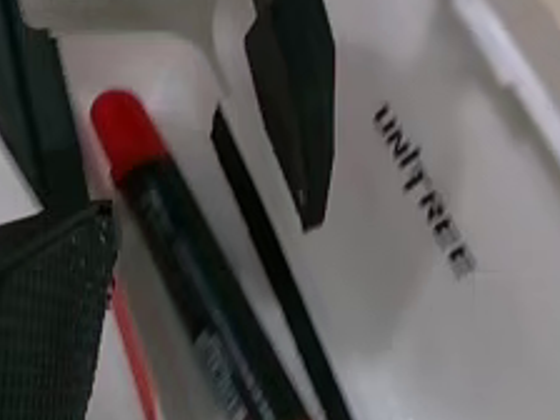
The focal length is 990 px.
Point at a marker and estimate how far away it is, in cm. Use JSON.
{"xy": [246, 373], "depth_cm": 23.9}
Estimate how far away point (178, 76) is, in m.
0.317
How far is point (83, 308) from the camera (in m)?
0.093
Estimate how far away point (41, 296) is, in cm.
8.1
